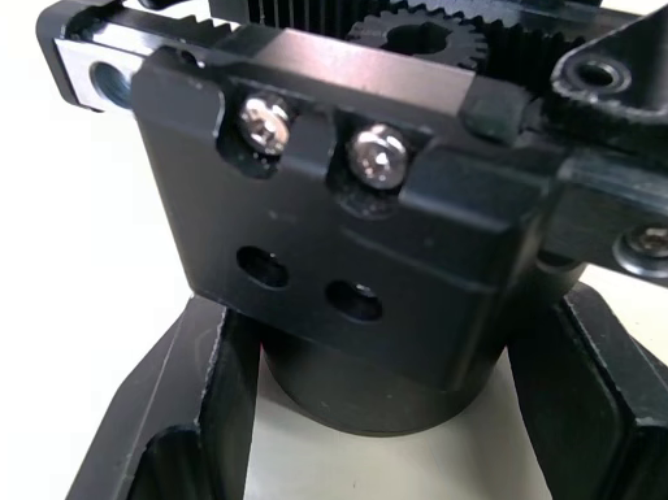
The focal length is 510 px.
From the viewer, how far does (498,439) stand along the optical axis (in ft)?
0.291

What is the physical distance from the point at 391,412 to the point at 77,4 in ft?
0.230

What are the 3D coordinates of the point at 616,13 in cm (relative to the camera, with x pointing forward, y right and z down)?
(6.3, 3.6, -3.0)

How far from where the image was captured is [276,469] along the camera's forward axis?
0.085 metres

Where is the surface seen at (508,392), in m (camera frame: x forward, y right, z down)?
(0.094, 0.032, 0.026)

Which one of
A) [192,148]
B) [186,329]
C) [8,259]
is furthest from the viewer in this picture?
[8,259]

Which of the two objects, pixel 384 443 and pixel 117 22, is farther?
pixel 384 443

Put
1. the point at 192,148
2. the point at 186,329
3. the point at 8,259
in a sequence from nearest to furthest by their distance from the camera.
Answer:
the point at 192,148 < the point at 186,329 < the point at 8,259

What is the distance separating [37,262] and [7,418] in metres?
0.035

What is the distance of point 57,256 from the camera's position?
0.113m

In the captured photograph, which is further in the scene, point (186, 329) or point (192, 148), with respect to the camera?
point (186, 329)

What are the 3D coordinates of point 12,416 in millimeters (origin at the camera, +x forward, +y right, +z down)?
(90, -57, 29)

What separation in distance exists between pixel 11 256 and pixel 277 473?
7.7 centimetres

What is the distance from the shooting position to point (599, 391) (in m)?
0.059

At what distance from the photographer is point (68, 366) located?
0.096m

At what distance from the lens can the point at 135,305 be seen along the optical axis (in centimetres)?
10.5

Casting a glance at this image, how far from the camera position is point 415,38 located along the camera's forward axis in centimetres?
6.1

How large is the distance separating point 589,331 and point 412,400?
2.6 centimetres

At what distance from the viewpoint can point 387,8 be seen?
66 millimetres

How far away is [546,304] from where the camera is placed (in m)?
0.065

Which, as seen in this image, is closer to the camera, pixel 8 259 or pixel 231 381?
pixel 231 381

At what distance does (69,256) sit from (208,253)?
0.072 meters
